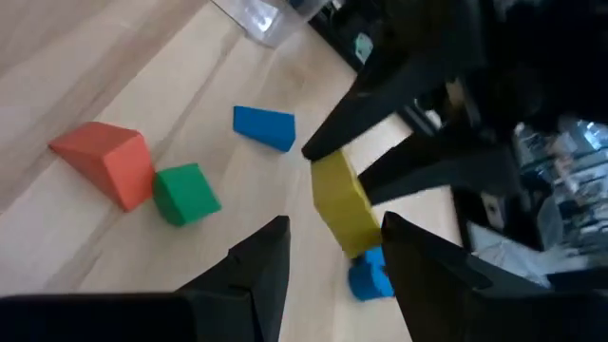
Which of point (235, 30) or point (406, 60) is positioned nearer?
point (406, 60)

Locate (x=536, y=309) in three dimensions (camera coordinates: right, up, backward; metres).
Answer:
(0.033, -0.020, -0.045)

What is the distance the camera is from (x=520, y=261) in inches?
15.88

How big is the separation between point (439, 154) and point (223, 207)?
16.3 centimetres

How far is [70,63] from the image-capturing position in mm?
204

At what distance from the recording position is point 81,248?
168 millimetres

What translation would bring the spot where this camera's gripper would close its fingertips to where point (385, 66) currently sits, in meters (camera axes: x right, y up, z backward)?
(0.025, 0.067, -0.033)

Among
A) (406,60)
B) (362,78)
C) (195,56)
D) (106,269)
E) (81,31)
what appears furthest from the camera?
(195,56)

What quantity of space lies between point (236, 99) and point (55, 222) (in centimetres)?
18.1

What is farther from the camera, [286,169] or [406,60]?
[286,169]

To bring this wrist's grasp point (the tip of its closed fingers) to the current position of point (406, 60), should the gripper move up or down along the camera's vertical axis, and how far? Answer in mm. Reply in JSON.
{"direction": "up", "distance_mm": 64}

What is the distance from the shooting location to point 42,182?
167mm

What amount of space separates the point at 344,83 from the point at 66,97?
14.77 inches

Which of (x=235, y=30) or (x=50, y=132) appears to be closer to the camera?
(x=50, y=132)

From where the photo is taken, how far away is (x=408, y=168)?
0.146m

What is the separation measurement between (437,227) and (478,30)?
442 millimetres

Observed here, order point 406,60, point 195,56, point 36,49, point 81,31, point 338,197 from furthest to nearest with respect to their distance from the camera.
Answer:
point 195,56 > point 81,31 > point 36,49 > point 406,60 > point 338,197

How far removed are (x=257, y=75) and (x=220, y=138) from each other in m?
0.109

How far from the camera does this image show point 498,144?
14.3 cm

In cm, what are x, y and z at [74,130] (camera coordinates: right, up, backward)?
(-14.3, 2.6, -18.8)

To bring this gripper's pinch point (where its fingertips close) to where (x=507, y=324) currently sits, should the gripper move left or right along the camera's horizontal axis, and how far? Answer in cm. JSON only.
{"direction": "right", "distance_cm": 2.2}

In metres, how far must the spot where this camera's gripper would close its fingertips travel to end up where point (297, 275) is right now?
0.172

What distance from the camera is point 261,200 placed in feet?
0.891

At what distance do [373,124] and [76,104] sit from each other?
18.9 cm

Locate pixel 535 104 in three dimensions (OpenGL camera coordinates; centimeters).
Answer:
(10.2, 3.0, -13.6)

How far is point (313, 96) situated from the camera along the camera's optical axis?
407 millimetres

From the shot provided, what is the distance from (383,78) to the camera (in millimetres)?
133
